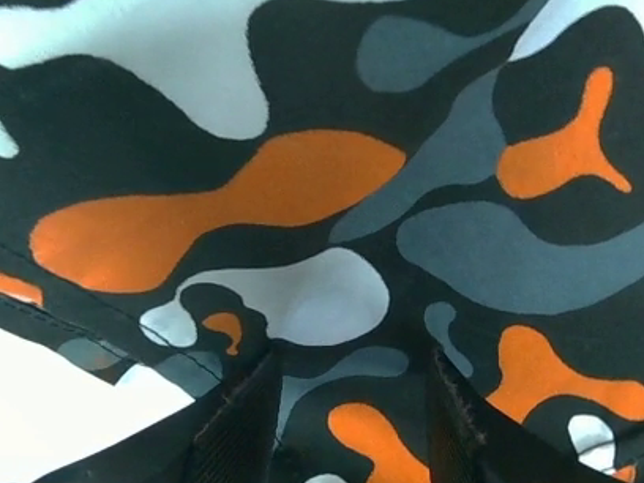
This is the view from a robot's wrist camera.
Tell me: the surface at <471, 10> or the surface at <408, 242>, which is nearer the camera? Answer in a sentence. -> In the depth comparison of the surface at <471, 10> and the surface at <408, 242>, the closer one is the surface at <471, 10>.
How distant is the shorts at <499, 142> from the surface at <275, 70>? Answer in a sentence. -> As the crow flies, the surface at <275, 70> to the shorts at <499, 142> is 4.4 cm.
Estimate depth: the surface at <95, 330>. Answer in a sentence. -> The picture puts the surface at <95, 330> at a depth of 13.9 cm.
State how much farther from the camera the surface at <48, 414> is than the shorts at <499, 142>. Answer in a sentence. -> Along the optical axis, the surface at <48, 414> lies beyond the shorts at <499, 142> by 3.9 cm.
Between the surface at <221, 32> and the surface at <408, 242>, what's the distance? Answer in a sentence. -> Measured in 3D, the distance from the surface at <221, 32> to the surface at <408, 242> is 5.5 cm.
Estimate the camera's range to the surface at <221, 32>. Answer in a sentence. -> The distance from the camera to the surface at <221, 32> is 10.2 cm.
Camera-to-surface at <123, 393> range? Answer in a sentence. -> The camera is separated from the surface at <123, 393> by 15.2 cm.
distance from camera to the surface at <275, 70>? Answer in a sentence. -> The z-distance from the camera to the surface at <275, 70> is 10.6 cm.
